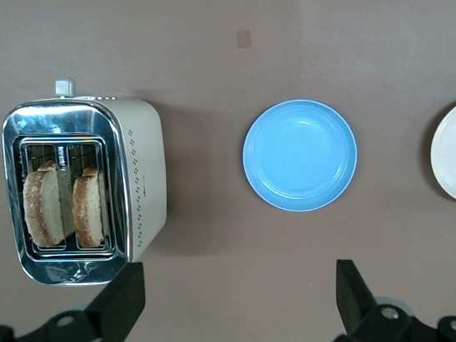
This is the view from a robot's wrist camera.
### What horizontal-and-vertical displacement aligns the gripper with the blue plate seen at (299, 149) in millimeters?
75 millimetres to the right / 17 millimetres up

### how far ahead along the gripper direction is the blue plate
(in millimeters)
around 416 millimetres

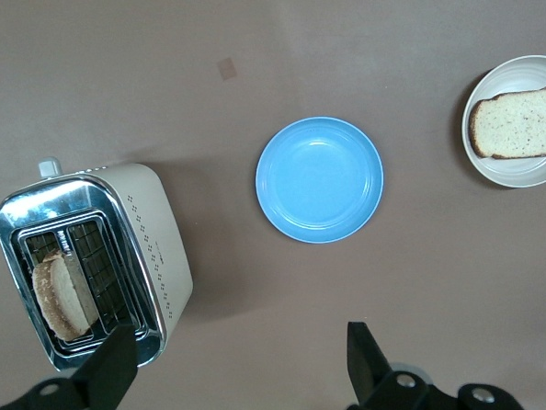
### What horizontal-and-vertical displacement aligns the gripper with the toaster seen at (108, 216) in millimeters?
171 millimetres to the left / 17 millimetres up

### how far ahead along the gripper direction is the blue plate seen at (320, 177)
(in millimeters)
around 409 millimetres

